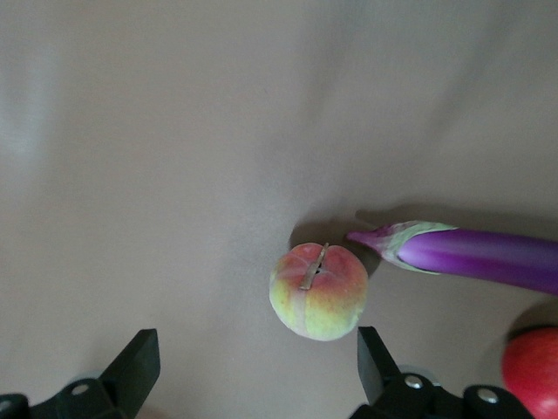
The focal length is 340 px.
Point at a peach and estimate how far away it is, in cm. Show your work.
Position in the image: (318, 283)
Opposite edges: (269, 286), (365, 297)
Apparent size = √((365 - 269)² + (297 - 286)²) = 97 px
True size ≈ 7.1 cm
Distance = focal length · true size / apparent size = 340 · 7.1 / 97 = 24.9 cm
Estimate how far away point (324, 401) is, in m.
0.370
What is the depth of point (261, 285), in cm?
32.5
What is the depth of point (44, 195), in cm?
34.0
